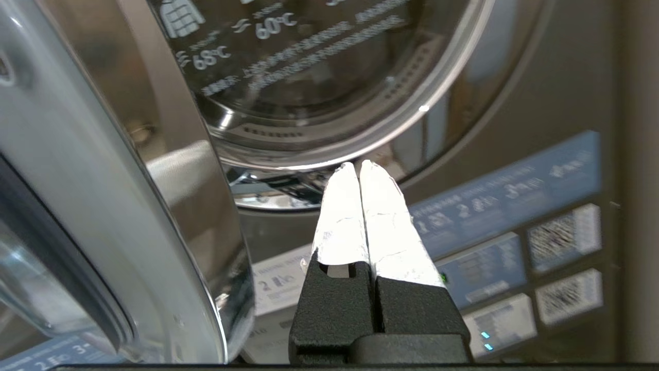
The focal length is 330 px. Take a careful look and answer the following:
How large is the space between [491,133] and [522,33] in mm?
113

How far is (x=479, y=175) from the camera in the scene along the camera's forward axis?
432 mm

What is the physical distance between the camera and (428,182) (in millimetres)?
430

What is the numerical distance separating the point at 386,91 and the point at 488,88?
0.118 metres

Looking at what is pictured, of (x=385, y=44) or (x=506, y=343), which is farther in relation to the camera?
(x=506, y=343)

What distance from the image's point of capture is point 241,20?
1.114 feet

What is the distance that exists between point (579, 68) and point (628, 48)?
6.7cm

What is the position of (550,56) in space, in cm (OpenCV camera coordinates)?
(25.3, -14.7, 38.5)

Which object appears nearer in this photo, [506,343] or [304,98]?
[304,98]

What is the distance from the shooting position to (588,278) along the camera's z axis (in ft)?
1.779

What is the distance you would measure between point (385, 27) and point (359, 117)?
99 millimetres

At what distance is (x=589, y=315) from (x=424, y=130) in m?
0.496

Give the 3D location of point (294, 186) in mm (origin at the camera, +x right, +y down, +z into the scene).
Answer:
(-45, 2, 407)

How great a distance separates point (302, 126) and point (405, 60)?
138 mm

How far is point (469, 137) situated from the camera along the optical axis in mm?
410

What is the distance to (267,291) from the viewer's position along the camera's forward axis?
49.2 centimetres

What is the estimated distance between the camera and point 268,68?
1.194 feet

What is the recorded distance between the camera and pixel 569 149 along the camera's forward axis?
432mm

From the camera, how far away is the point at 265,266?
0.470 meters

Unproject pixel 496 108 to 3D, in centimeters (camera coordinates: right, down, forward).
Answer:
(19.7, -9.0, 39.9)

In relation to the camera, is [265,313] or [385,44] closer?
[385,44]
